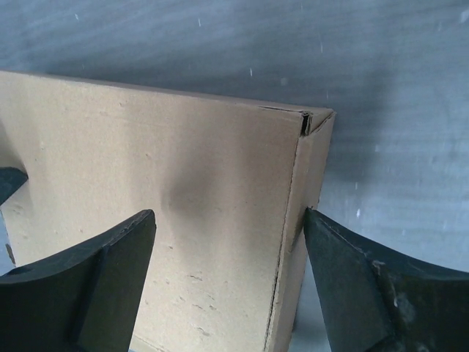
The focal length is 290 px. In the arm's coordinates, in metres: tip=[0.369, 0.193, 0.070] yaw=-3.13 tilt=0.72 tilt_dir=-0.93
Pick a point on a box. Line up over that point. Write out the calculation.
Box: pixel (227, 170)
Spot straight below the gripper: (226, 213)
Offset right in the picture ≈ 0.005 m
Offset up in the picture ≈ 0.026 m
Picture right, in the arm's axes = (cos(yaw), sin(yaw)) = (cos(-3.13), sin(-3.13)) = (-1.000, -0.012)
Picture up, in the arm's axes = (-sin(yaw), cos(yaw)) = (0.012, -1.000)
Move = offset right × picture right + offset up × picture up = 0.005 × (-1.000, -0.012) + 0.026 × (0.012, -1.000) = (-0.005, -0.026) m
New position = tip + move = (0.369, 0.193) + (-0.005, -0.026) = (0.364, 0.167) m
Length of the move = √((-0.005)² + (-0.026)²) = 0.026 m
Lined up before the move (within 0.02 m)? 0.026 ≥ 0.02, so no
